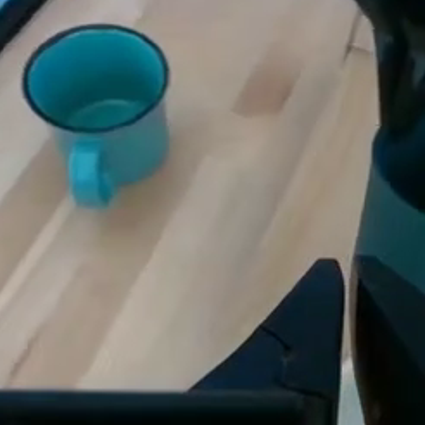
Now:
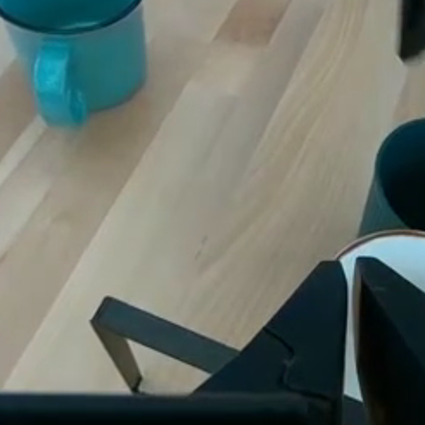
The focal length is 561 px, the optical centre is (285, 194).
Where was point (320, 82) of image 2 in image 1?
[327, 160]
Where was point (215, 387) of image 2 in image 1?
on the gripper
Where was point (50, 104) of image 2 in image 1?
[82, 190]
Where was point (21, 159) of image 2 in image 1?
[56, 235]
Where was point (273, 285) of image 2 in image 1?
hidden
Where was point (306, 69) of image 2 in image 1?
[315, 148]
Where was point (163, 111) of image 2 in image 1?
[183, 185]
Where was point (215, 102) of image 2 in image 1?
[231, 175]
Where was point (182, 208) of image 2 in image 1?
[201, 280]
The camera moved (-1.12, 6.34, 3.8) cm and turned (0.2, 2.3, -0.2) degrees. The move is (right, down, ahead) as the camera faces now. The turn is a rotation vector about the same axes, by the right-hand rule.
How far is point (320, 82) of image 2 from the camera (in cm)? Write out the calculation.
Same point in image 1: (327, 160)
Lens distortion: small
With the camera's turn undone = (327, 160) rotated by (-0.2, -2.3, 0.2) degrees = (305, 162)
Parallax in y = 162 - 82 = 80 px
Pixels from centre = 162 - 194 = -32 px
Depth = (focal length * move down - pixels from centre * move ahead) / parallax = (561 * 6.34 - (-32) * 3.8) / 80 = (3556.74 - (-121.6)) / 80 = 3678.34 / 80 = 46.0 cm
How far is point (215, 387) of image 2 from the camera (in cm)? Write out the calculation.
Same point in image 1: it moves with the camera, so can't triangulate
Estimated depth ~ 6.1 cm
